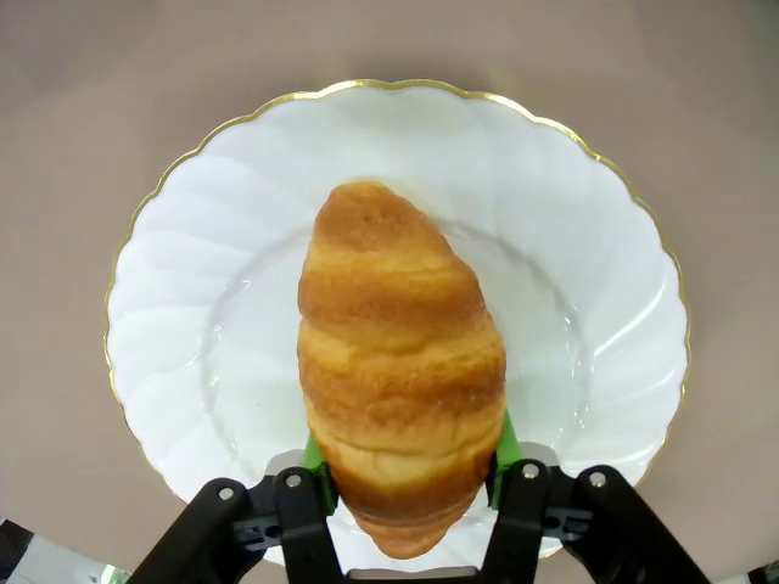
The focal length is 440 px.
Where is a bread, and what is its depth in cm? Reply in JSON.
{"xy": [402, 353], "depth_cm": 10.2}
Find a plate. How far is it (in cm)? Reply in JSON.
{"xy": [577, 270], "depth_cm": 12.6}
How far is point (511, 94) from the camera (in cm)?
11.8
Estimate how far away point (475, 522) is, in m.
0.177
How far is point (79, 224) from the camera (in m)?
0.141
